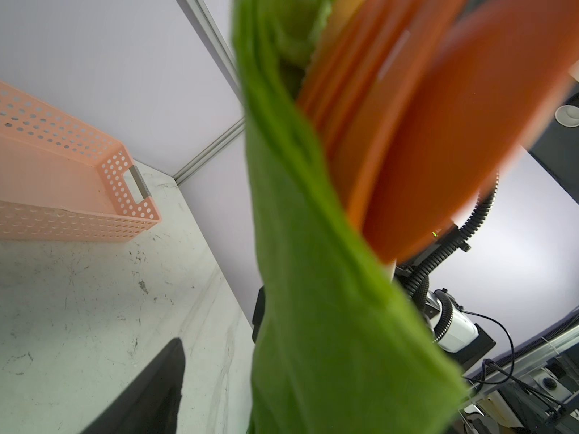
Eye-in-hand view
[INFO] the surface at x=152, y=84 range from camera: 0.58 meters
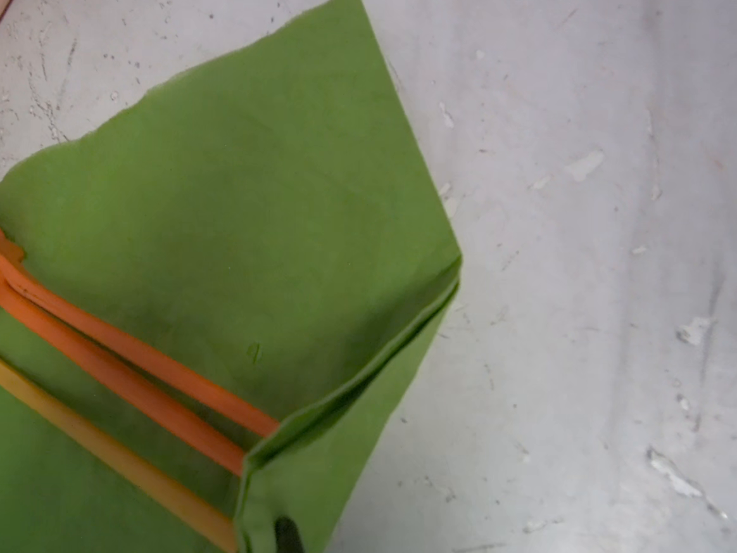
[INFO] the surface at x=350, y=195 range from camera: 0.14 meters
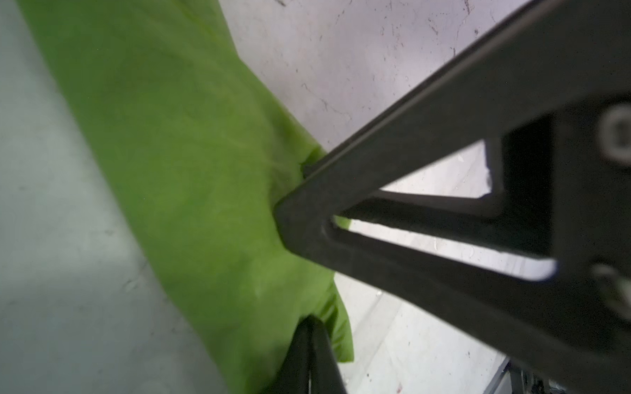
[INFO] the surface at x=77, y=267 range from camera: 0.06 meters
